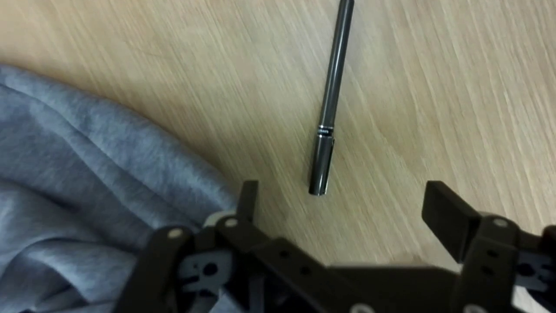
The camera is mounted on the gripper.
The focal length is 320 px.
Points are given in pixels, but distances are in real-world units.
the spot at pixel column 309, row 176 to the spot at pixel column 247, row 161 dist	5 cm
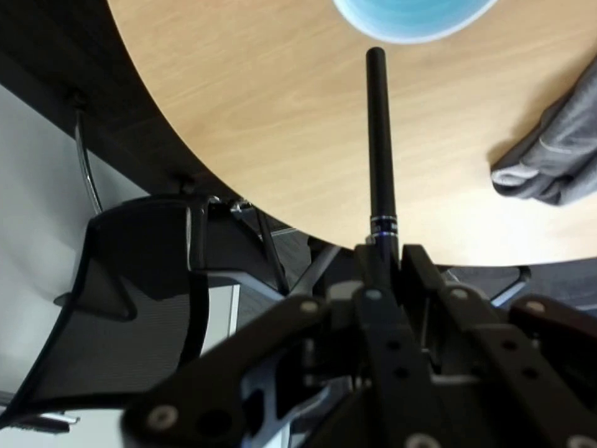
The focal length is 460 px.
the spot at pixel column 394, row 100 to the spot at pixel column 469, row 107 dist	8 cm
